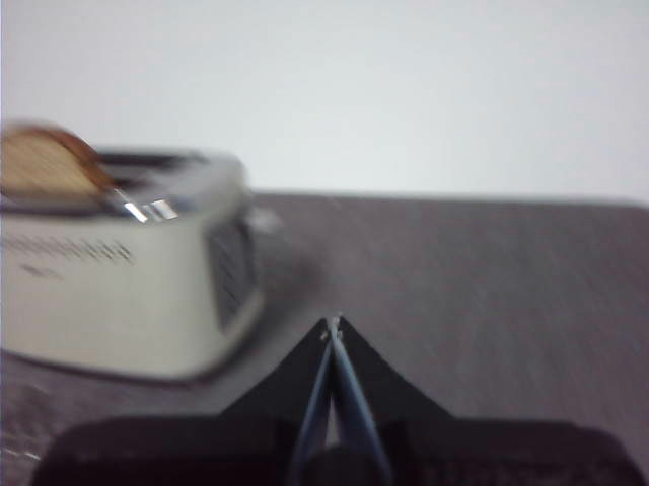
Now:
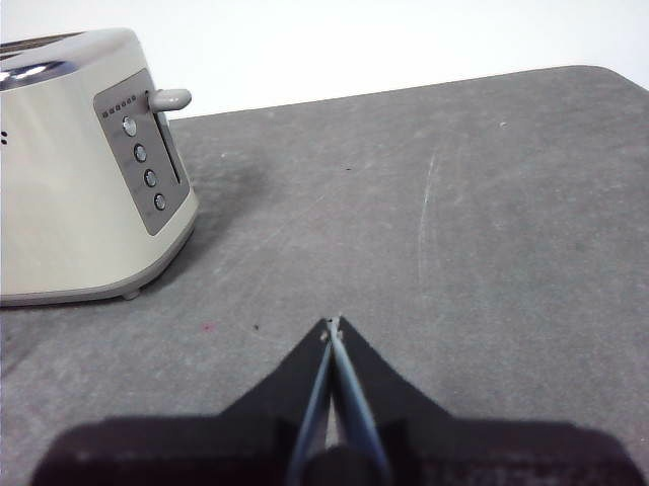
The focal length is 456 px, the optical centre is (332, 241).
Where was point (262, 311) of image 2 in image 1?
hidden
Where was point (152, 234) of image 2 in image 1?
[221, 333]
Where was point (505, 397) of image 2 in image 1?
out of view
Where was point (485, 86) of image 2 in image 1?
[540, 212]
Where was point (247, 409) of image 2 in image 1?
on the gripper
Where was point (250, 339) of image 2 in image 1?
hidden
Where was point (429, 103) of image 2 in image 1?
[484, 221]
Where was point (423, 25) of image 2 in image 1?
[489, 149]
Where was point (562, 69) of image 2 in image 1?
[618, 208]
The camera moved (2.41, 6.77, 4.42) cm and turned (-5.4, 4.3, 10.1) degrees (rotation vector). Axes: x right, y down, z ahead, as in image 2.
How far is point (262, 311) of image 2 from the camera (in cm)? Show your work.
In image 1: hidden, so can't triangulate
Depth ≈ 33.1 cm
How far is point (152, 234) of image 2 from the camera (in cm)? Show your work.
In image 1: (221, 333)
Lens distortion: small
With the camera's turn undone = (221, 333) rotated by (5.4, -4.3, -10.1) degrees = (201, 312)
Disparity in y = 312 - 234 = 78 px
Pixels from centre = 312 - 241 = 71 px
Depth = (focal length · move down - pixels from centre · move ahead) / disparity = (456 · 6.77 - 71 · 4.42) / 78 = (3087.12 - 313.82) / 78 = 2773.3 / 78 = 35.6 cm
